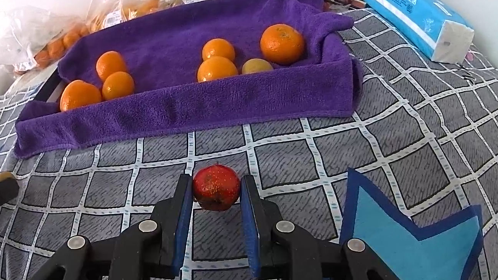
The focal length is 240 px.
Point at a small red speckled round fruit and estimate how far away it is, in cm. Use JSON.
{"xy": [217, 192], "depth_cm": 10.7}
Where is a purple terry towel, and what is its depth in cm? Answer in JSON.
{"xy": [212, 106], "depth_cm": 16.7}
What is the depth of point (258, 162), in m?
0.149
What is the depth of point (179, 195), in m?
0.095
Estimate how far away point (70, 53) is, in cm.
29.6
